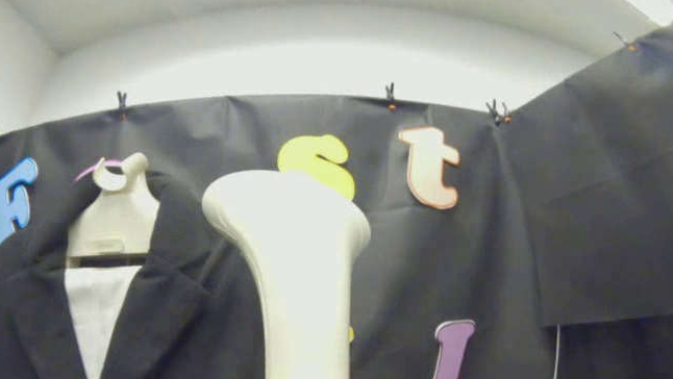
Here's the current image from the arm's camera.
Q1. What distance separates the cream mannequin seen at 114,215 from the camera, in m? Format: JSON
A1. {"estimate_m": 0.299}

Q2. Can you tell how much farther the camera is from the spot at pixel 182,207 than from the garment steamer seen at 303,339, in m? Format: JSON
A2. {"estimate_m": 0.213}

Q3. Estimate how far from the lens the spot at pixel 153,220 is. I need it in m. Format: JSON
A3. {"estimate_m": 0.302}

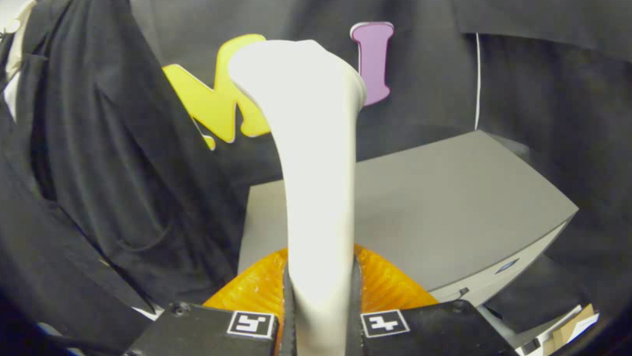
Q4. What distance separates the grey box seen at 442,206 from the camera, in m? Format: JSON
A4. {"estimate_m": 0.354}

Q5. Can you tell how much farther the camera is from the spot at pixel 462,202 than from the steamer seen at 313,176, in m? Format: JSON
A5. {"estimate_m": 0.223}

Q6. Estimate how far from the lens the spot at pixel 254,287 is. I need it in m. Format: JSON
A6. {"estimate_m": 0.097}

